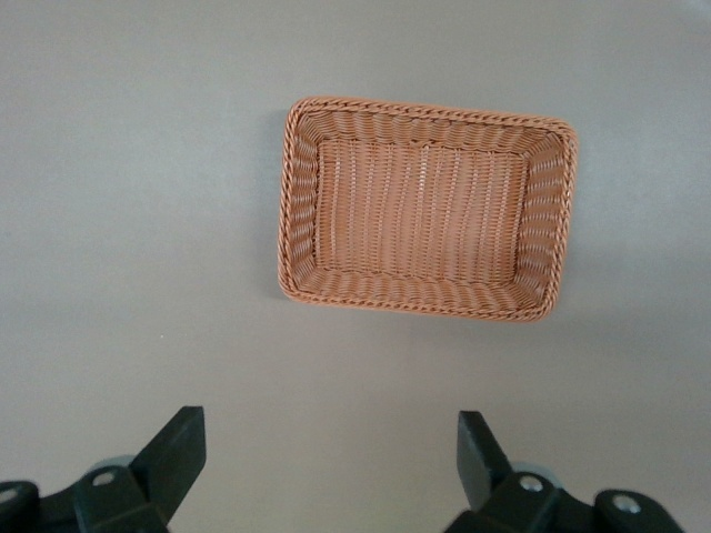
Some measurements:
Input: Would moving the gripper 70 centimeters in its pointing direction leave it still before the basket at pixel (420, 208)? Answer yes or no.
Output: No
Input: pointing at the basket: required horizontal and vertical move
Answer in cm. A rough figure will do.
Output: 9 centimeters right, 11 centimeters up
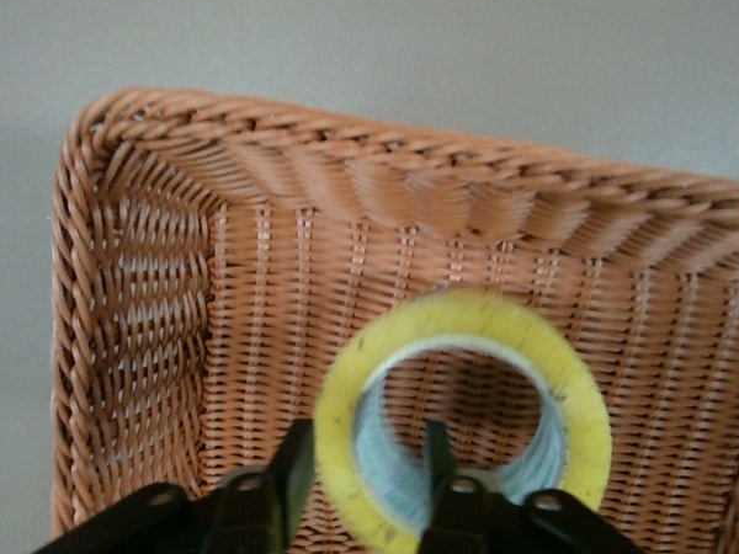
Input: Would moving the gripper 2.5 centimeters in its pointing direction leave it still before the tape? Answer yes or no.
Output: No
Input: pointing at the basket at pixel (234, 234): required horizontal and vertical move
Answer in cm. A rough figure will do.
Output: 7 centimeters left, 8 centimeters up
